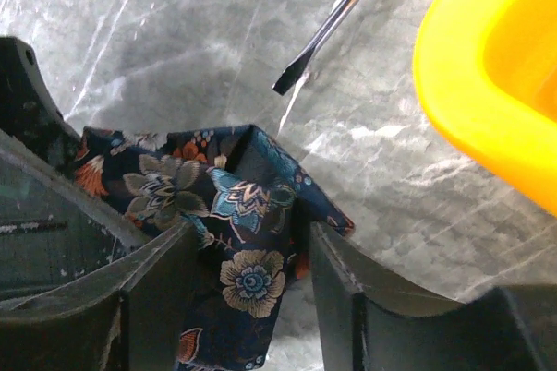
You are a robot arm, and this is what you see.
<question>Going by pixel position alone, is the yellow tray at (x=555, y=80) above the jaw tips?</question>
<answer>Yes.</answer>
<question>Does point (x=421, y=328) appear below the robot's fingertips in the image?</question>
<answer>Yes.</answer>
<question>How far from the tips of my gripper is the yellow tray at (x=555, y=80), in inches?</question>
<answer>The yellow tray at (x=555, y=80) is 4.1 inches away.</answer>
